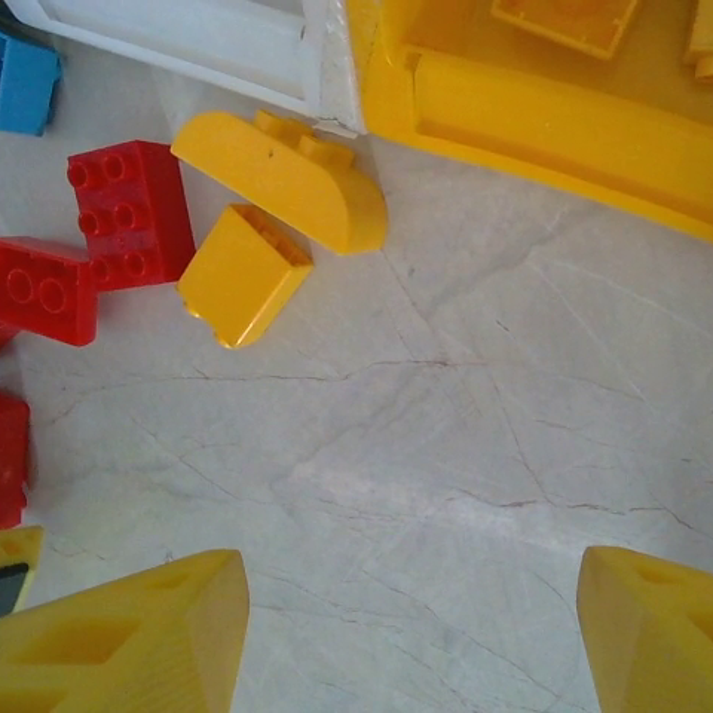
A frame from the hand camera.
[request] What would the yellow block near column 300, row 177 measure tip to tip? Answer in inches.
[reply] 2.5
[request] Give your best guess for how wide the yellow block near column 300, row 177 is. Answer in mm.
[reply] 25
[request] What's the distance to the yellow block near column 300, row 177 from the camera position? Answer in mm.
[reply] 162
